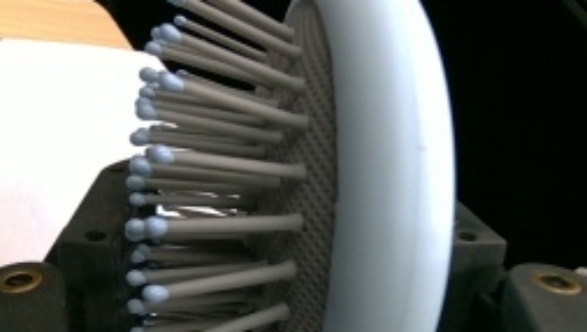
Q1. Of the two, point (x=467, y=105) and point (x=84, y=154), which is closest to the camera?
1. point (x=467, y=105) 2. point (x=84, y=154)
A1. 2

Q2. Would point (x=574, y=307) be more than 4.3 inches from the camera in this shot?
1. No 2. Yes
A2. 1

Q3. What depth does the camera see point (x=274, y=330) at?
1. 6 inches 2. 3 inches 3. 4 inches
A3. 2

